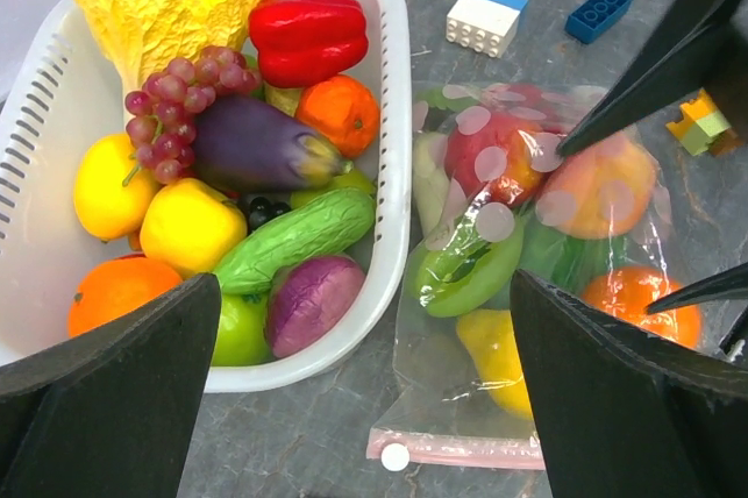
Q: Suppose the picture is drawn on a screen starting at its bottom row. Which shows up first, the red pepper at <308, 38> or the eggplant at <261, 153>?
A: the eggplant
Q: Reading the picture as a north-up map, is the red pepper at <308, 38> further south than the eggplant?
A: no
